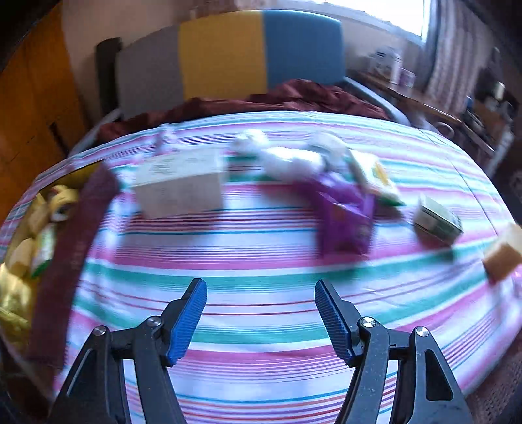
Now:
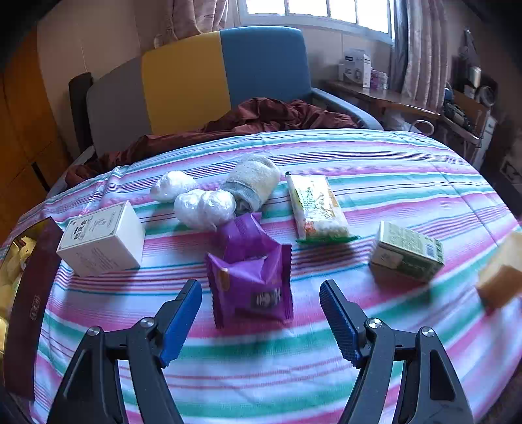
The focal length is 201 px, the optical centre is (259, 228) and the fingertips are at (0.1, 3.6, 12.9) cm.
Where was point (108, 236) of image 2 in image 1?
[212, 172]
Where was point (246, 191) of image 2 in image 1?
[328, 155]
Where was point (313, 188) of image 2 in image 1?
[371, 162]
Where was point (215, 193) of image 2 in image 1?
[306, 152]
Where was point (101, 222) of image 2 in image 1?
[193, 161]
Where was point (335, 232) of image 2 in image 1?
[392, 197]
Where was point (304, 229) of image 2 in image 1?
[372, 191]
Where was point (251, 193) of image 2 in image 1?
[332, 157]
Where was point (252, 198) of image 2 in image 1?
[332, 161]
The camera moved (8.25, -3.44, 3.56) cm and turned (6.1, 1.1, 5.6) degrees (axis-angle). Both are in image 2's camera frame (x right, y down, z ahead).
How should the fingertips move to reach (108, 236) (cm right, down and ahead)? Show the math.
Same point in image 1: (212, 172)
Lens distortion: too large to triangulate
Depth ≈ 14.0 cm
Right of the camera ≈ -13.3 cm
Down from the camera ≈ 0.7 cm
Offset = (right, down, depth) − fingertips = (-13.3, 0.7, 14.0) − (0.1, 3.6, 12.9) = (-13.4, -2.9, 1.1) cm
Is that point where the fingertips would close? no
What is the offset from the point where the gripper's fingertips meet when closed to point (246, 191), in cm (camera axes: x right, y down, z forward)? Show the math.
Same point in image 1: (328, 155)
Lens distortion: too large to triangulate
Depth ≈ 19.3 cm
Right of the camera = (x − centre x) × depth / focal length = (246 − 259) × 19.3 / 201 = -1.2 cm
Down from the camera = (y − centre y) × depth / focal length = (191 − 228) × 19.3 / 201 = -3.6 cm
Offset = (right, down, depth) − fingertips = (-1.2, -3.6, 19.3) − (0.1, 3.6, 12.9) = (-1.3, -7.2, 6.4) cm
Is that point where the fingertips would close? no
